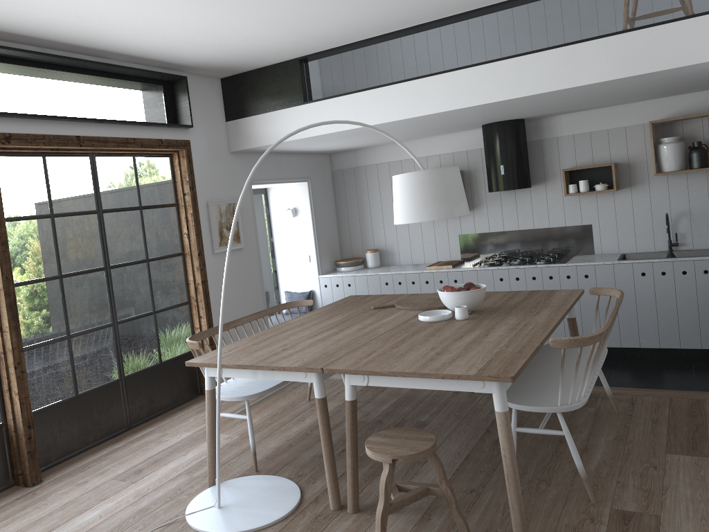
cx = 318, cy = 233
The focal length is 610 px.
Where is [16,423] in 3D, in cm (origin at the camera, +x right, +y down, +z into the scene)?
(-192, 121, 389)

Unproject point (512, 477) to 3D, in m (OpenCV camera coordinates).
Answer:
(0.84, 1.06, 2.65)

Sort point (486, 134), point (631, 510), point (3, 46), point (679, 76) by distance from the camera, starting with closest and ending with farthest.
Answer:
point (631, 510), point (3, 46), point (679, 76), point (486, 134)

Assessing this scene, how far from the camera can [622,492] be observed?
2.97 m

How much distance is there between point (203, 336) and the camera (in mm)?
4074

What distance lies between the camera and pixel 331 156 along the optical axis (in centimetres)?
742

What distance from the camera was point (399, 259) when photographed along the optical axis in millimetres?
7077

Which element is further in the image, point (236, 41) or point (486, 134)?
point (486, 134)

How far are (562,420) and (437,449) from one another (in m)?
0.97

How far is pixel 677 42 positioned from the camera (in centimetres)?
387

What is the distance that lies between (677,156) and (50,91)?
5148 millimetres

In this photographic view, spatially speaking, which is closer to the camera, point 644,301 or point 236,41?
point 236,41

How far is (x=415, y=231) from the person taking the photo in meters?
6.95

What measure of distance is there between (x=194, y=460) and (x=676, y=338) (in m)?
4.08

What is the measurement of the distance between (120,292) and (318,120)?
217cm

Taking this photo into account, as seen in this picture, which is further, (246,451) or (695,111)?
(695,111)

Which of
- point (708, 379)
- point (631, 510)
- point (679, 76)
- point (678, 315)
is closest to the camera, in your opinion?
point (631, 510)

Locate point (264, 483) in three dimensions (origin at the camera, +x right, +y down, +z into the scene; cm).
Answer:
(-31, 143, 349)

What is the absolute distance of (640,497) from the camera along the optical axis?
2.90 meters

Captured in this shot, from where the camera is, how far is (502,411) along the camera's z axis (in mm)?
2662

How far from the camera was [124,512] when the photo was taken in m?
3.38

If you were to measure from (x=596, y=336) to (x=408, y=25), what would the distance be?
285 centimetres

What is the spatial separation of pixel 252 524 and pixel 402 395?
6.53ft
